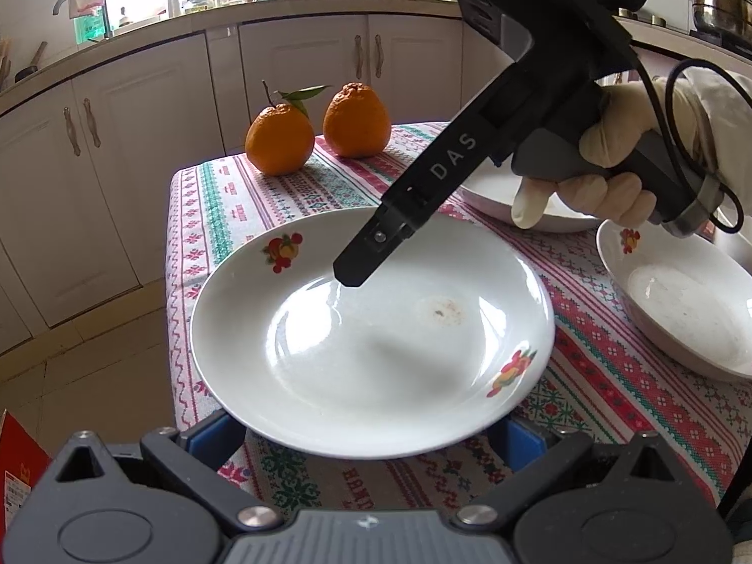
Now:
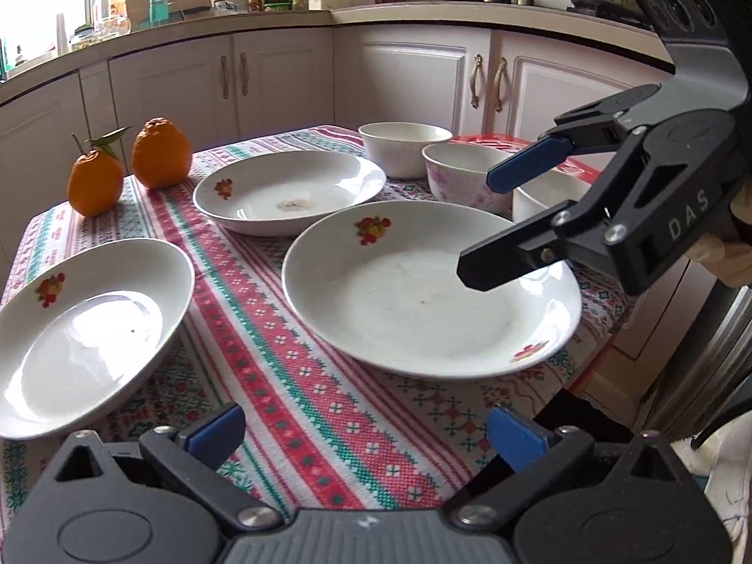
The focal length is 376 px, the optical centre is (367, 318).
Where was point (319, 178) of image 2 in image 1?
hidden
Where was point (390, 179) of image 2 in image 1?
hidden
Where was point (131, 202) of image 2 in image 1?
[322, 167]
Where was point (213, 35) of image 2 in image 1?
[346, 13]
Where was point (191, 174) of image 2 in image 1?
[386, 148]
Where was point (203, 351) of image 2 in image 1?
hidden
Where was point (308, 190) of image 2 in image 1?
hidden
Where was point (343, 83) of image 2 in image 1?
[473, 77]
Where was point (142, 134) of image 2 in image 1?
[341, 96]
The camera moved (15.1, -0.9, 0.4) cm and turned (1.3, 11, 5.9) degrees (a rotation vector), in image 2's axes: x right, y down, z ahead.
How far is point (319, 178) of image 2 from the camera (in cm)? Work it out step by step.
Match in image 1: hidden, so can't triangulate
Depth by eye ~ 38.7 cm
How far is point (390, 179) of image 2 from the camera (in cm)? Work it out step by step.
Match in image 1: hidden, so can't triangulate
Depth by eye ~ 41.0 cm
